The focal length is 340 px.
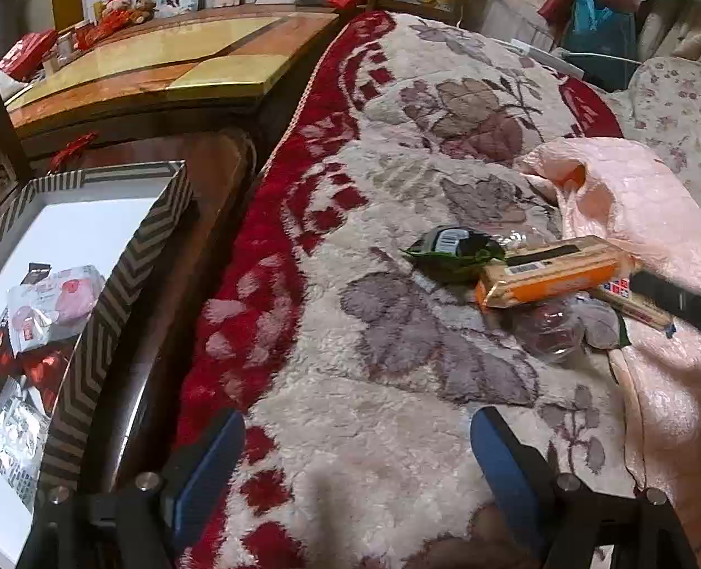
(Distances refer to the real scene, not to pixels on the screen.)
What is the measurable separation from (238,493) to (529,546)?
0.490ft

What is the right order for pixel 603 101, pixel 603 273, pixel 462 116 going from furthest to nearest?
1. pixel 603 101
2. pixel 462 116
3. pixel 603 273

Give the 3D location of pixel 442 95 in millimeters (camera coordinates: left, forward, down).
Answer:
(-117, 386, -249)

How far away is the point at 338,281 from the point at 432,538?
17.4 centimetres

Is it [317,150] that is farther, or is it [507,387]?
[317,150]

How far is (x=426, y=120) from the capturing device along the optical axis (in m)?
0.398

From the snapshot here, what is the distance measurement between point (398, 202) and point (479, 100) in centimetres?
23.2

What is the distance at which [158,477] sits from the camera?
0.066 meters

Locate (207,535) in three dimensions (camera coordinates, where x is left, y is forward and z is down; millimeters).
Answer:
(79, 135, 132)

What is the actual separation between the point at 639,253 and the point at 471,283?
0.193 meters

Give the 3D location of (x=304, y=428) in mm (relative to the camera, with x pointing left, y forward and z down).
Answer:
(26, 176, 79)

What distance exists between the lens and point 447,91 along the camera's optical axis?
38.5 centimetres

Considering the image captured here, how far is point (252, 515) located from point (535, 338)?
8.13 inches

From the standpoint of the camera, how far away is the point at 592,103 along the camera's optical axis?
0.420m

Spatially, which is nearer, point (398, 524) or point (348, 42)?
point (398, 524)

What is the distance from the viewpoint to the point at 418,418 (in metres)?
0.182

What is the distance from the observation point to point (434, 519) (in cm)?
14.7

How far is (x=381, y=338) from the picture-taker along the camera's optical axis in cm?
20.1

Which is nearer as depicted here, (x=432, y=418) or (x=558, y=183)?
(x=432, y=418)

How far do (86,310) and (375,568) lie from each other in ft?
0.731

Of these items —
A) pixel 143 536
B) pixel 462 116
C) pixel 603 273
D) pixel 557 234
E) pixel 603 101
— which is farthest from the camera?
pixel 603 101

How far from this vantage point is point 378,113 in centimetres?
39.9

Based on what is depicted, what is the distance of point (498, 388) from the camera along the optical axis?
187 millimetres
